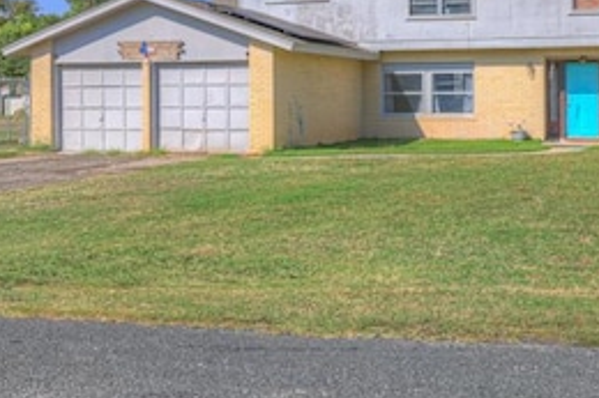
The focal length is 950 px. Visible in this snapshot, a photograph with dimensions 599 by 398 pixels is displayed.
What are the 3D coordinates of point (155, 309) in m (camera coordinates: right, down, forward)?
(-1.07, 0.81, 7.35)

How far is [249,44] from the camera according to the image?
2080 centimetres

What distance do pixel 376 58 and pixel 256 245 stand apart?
15.0 m

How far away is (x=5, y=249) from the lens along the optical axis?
1020 centimetres

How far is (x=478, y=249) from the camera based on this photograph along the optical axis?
378 inches

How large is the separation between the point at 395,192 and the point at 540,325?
619 centimetres

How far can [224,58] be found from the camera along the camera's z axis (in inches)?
836

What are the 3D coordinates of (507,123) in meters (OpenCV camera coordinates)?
(5.20, -1.89, 23.28)

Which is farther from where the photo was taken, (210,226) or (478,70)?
(478,70)

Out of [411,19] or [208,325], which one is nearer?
[208,325]

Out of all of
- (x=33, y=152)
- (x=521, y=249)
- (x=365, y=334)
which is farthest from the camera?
(x=33, y=152)

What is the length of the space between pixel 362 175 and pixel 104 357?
932cm

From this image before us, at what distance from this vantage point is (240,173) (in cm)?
1601

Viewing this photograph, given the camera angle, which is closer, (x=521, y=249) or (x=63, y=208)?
(x=521, y=249)

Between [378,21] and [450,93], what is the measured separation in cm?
261

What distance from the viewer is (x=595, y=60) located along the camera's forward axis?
2274 centimetres

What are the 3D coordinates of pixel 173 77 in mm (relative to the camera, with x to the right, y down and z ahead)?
(-2903, -2851, 22019)

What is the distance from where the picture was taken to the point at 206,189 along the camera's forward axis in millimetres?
13974

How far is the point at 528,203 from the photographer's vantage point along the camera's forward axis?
1157cm

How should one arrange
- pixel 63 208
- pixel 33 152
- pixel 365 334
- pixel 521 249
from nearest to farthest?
pixel 365 334 < pixel 521 249 < pixel 63 208 < pixel 33 152

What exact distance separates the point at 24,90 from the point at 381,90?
10914 mm

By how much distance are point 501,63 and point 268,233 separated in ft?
46.6

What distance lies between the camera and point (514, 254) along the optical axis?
369 inches
